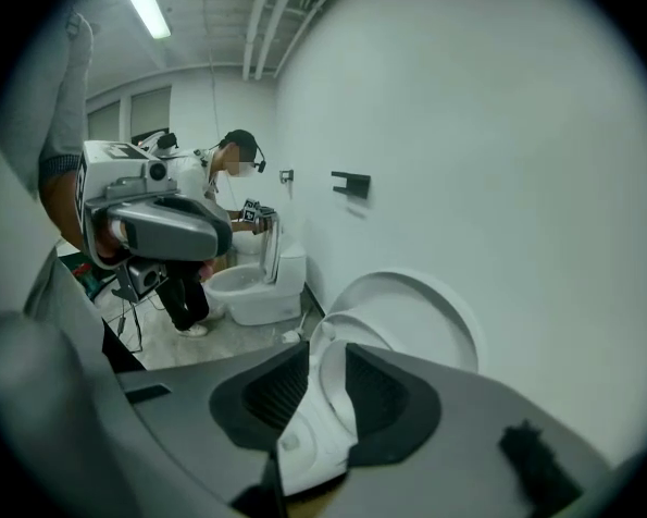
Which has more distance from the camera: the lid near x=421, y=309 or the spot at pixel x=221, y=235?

lid near x=421, y=309

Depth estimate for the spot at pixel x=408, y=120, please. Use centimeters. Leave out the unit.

38.7

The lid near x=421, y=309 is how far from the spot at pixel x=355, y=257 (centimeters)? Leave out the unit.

54.6

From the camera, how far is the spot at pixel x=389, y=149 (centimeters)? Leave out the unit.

48.2

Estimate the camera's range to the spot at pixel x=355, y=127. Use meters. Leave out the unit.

0.605

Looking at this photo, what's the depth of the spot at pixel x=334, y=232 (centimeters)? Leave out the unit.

92.0

